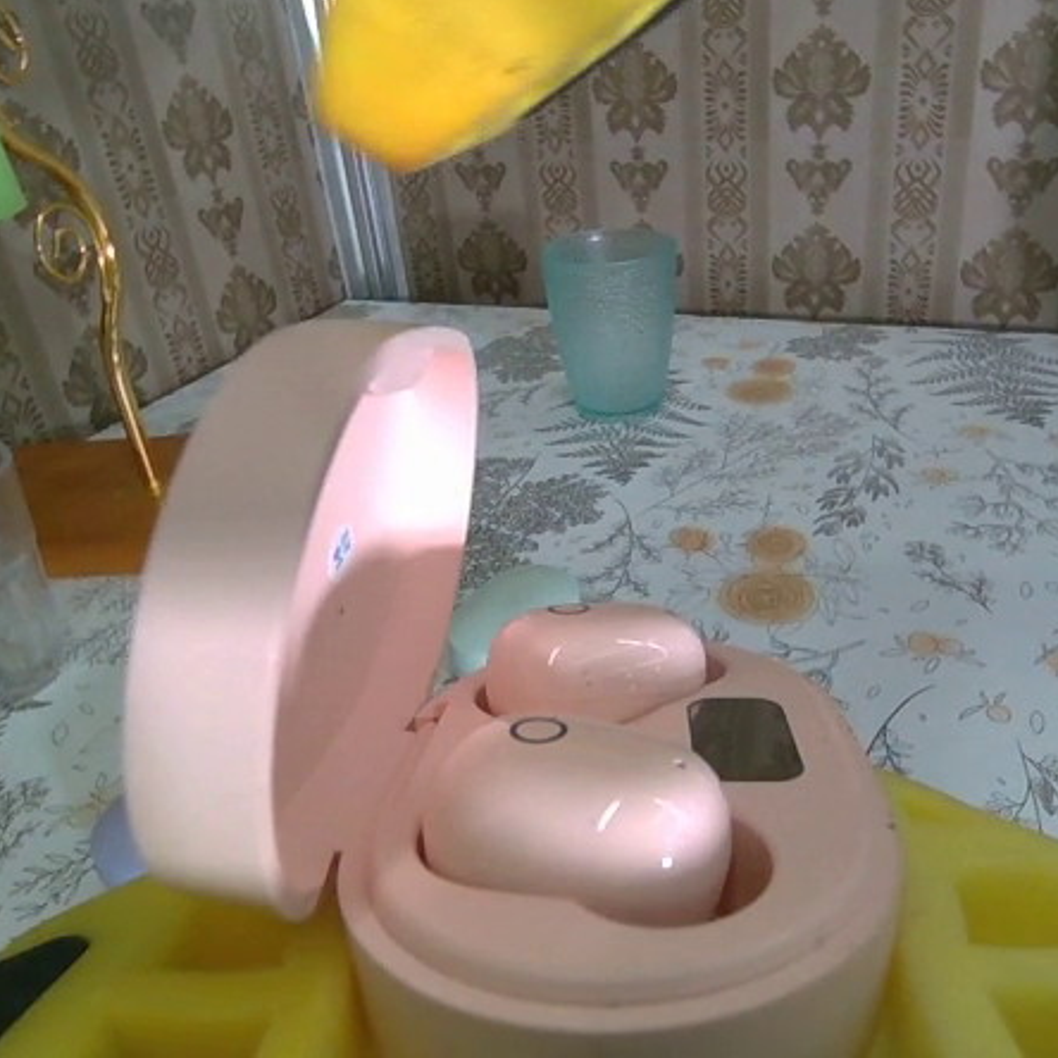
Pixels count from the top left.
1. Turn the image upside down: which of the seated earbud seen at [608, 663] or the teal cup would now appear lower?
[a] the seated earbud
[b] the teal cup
b
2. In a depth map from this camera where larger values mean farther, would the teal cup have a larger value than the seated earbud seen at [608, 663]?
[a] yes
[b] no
a
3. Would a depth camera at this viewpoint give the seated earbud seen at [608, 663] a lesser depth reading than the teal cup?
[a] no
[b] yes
b
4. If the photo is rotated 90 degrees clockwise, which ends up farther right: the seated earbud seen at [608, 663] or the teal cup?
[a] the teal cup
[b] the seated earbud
a
